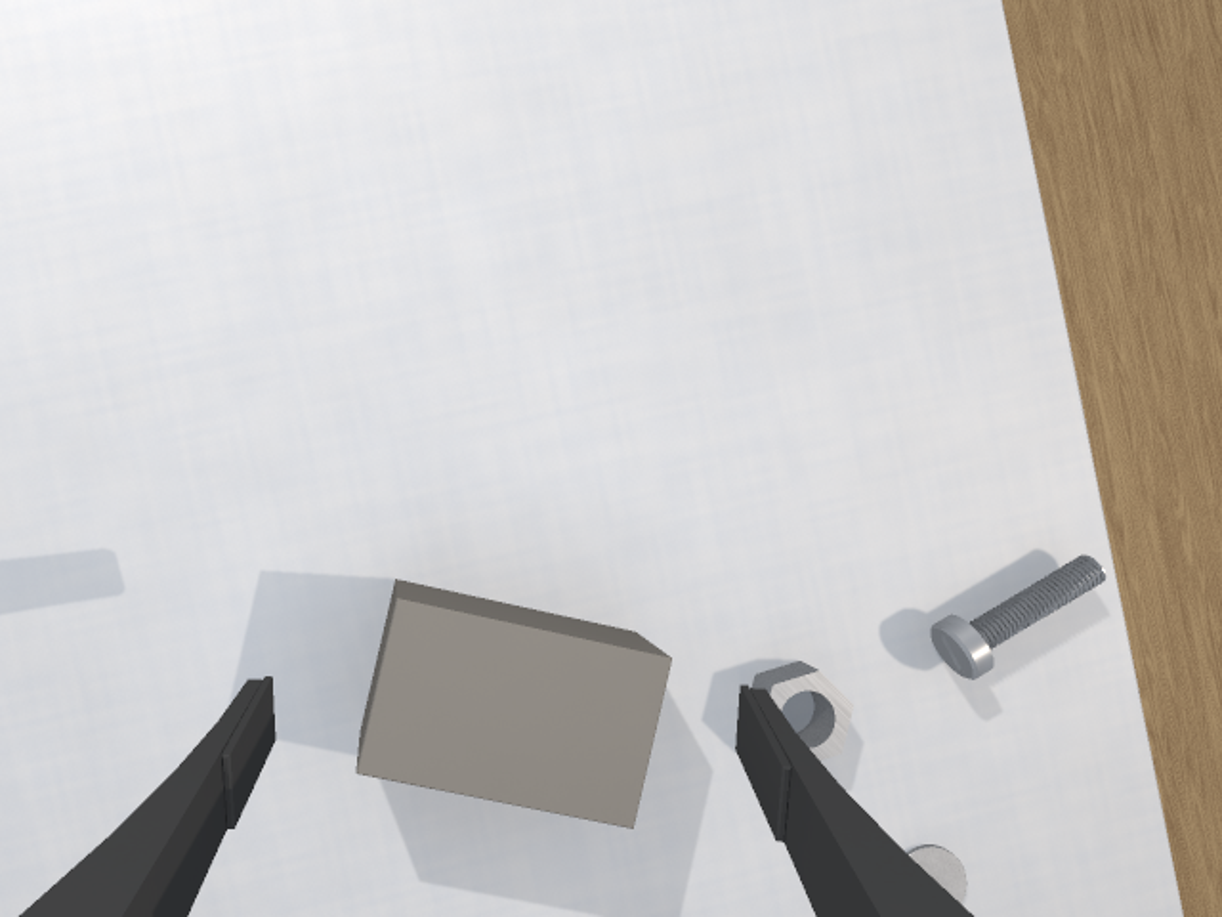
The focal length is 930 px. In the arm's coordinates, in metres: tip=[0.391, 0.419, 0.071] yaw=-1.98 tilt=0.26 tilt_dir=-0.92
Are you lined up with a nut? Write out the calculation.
Nut: pixel (825, 705)
Going straight down, the gripper lands at: (463, 622)
Error right in the picture ≈ 0.112 m
Error up in the picture ≈ -0.032 m
Picture right, in the arm's axes = (cos(yaw), sin(yaw)) = (cos(-1.98), sin(-1.98)) = (-0.398, -0.917)
Picture up, in the arm's axes = (-sin(yaw), cos(yaw)) = (0.917, -0.398)
Move = error right · picture right + error up · picture up = 0.112 · (-0.398, -0.917) + (-0.032) · (0.917, -0.398) = (-0.074, -0.090) m
Target = tip + move = (0.391, 0.419) + (-0.074, -0.090) = (0.317, 0.329) m
Length of the move = √((-0.074)² + (-0.090)²) = 0.117 m
Lined up (within 0.02 m)? 0.117 ≥ 0.02, so no
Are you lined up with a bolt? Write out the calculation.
Bolt: pixel (1011, 618)
Going straight down, the gripper lands at: (463, 622)
Error right in the picture ≈ 0.167 m
Error up in the picture ≈ -0.005 m
Picture right, in the arm's axes = (cos(yaw), sin(yaw)) = (cos(-1.98), sin(-1.98)) = (-0.398, -0.917)
Picture up, in the arm's axes = (-sin(yaw), cos(yaw)) = (0.917, -0.398)
Move = error right · picture right + error up · picture up = 0.167 · (-0.398, -0.917) + (-0.005) · (0.917, -0.398) = (-0.071, -0.151) m
Target = tip + move = (0.391, 0.419) + (-0.071, -0.151) = (0.320, 0.268) m
Length of the move = √((-0.071)² + (-0.151)²) = 0.167 m
Lined up (within 0.02 m)? 0.167 ≥ 0.02, so no
